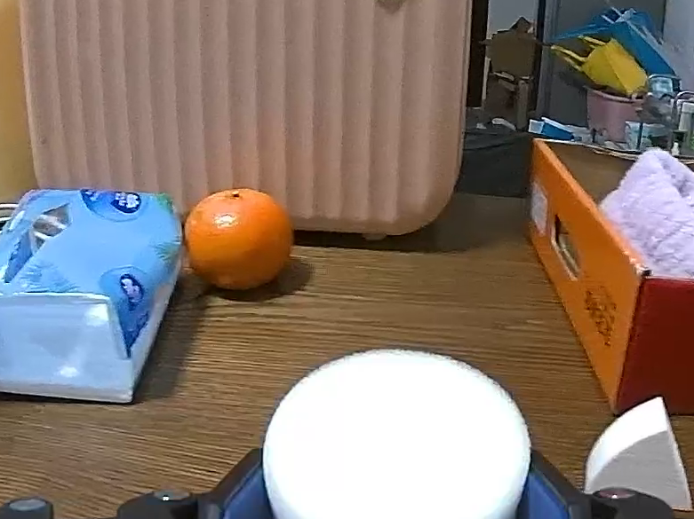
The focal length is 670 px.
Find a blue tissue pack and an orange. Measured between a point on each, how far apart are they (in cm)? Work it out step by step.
Blue tissue pack: at (64, 287), depth ≈ 25.6 cm
Orange: at (239, 239), depth ≈ 35.8 cm
Difference in the image plane ≈ 6.1 cm
Depth difference = 35.8 - 25.6 = 10.2 cm
Straight-line distance = √(difference in the image plane² + depth difference²) = √(6.1² + 10.2²) = 11.9 cm
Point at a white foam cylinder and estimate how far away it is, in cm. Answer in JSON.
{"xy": [397, 483], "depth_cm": 12.3}
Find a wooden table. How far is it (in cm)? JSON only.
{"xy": [313, 314], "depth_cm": 35.9}
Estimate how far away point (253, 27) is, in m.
0.373
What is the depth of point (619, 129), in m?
2.421
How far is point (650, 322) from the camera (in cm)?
26.1
